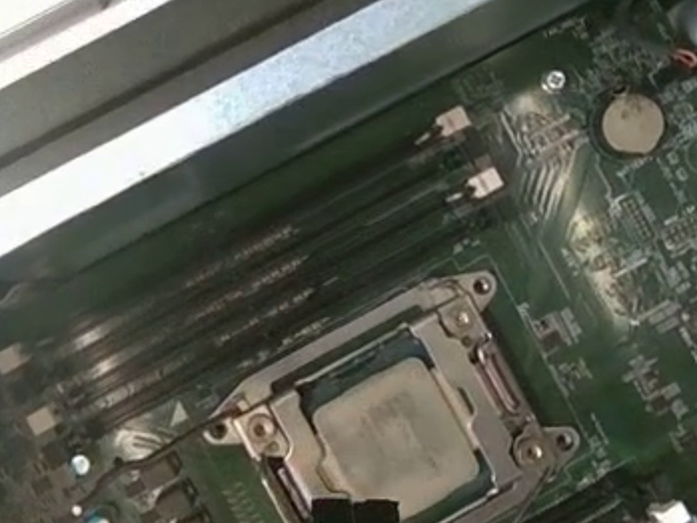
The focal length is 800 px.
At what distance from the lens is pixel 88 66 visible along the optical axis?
0.096 meters

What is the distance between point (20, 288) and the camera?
0.229 m

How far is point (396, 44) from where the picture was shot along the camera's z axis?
101mm

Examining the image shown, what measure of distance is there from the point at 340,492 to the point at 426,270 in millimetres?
73

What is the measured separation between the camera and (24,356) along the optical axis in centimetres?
22.6

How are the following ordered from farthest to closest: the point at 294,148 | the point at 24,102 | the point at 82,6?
the point at 82,6 → the point at 294,148 → the point at 24,102

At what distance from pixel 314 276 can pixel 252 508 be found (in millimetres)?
74

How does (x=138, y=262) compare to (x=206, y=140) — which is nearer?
(x=206, y=140)

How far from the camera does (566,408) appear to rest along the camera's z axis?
0.841 ft

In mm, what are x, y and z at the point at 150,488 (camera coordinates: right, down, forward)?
(-60, 69, 239)

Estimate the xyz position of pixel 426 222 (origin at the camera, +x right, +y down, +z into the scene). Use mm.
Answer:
(24, -12, 248)

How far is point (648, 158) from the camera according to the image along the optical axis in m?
0.259

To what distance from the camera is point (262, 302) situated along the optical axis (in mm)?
246

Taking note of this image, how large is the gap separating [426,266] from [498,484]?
7.0 centimetres

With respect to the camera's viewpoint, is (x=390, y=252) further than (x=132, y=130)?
Yes

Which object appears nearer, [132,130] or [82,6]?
[132,130]

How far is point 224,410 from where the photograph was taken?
0.244 m

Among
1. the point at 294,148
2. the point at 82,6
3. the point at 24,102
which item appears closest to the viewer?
the point at 24,102

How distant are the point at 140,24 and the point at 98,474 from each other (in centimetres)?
18.1

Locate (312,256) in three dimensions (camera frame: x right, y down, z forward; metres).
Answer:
(-0.011, -0.002, 0.247)

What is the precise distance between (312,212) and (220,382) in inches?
2.35

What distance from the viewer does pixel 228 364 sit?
0.805ft

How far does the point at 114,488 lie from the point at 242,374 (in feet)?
0.172
